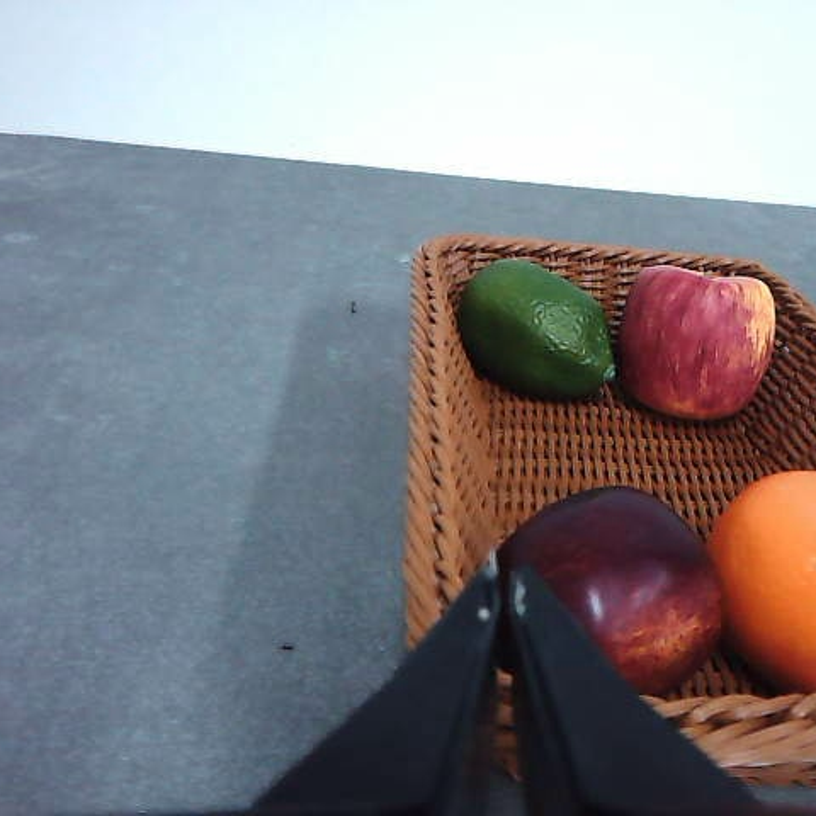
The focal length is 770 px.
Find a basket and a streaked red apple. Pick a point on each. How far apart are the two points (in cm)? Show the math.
Basket: pixel (495, 454), depth ≈ 33.7 cm
Streaked red apple: pixel (696, 339), depth ≈ 33.6 cm
Difference across the image ≈ 10.1 cm
Depth difference = 33.7 − 33.6 = 0.1 cm
Distance = √(difference across the image² + depth difference²) = √(10.1² + 0.1²) = 10.1 cm
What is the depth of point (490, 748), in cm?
10.6
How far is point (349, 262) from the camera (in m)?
0.516
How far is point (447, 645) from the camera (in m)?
0.099
